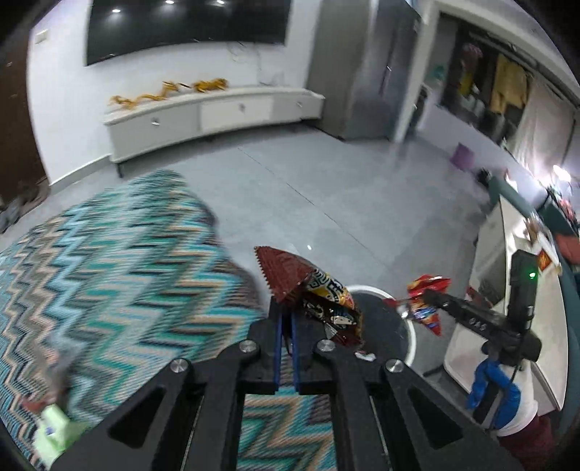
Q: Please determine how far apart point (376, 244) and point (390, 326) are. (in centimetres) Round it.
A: Just about 59 centimetres.
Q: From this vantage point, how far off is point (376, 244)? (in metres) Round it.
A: That's 1.01 metres.
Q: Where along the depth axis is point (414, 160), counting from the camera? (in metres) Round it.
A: 2.05 metres, roughly.
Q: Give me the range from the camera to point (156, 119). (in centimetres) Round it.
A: Roughly 104 centimetres from the viewpoint.
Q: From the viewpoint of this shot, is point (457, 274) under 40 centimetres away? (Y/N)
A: N
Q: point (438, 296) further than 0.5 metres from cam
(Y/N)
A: N
